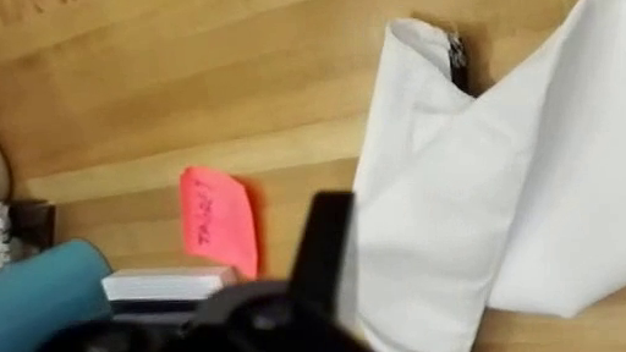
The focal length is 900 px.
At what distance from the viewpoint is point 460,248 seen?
0.479 meters

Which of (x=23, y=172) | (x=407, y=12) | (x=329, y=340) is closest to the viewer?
(x=329, y=340)

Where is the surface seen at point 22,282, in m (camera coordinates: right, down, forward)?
(-0.222, 0.082, 0.745)

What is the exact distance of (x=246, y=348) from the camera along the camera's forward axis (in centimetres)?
11.0

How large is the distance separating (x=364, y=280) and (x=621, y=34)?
0.205 metres

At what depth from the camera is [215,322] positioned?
11.7 centimetres

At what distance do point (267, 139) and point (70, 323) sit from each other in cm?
24.9

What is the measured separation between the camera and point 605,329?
19.56 inches

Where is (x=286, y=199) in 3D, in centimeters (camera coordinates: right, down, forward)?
(-1.7, 1.6, 63.3)

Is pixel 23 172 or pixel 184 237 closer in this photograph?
pixel 184 237

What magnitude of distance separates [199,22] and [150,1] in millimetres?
49

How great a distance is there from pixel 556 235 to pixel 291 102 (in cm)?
21.8

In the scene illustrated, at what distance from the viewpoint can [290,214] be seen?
63.4cm

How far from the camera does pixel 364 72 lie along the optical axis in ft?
1.807

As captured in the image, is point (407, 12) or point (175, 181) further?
point (175, 181)

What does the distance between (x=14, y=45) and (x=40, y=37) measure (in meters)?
0.042

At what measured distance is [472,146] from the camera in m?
0.463

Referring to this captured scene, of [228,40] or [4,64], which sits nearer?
[228,40]

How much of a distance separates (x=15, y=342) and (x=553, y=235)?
1.469 feet

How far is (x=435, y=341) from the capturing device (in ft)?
1.705

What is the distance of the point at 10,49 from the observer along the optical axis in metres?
0.793

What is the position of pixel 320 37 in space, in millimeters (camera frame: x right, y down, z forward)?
(6, -88, 567)

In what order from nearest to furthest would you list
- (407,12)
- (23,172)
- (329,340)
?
1. (329,340)
2. (407,12)
3. (23,172)
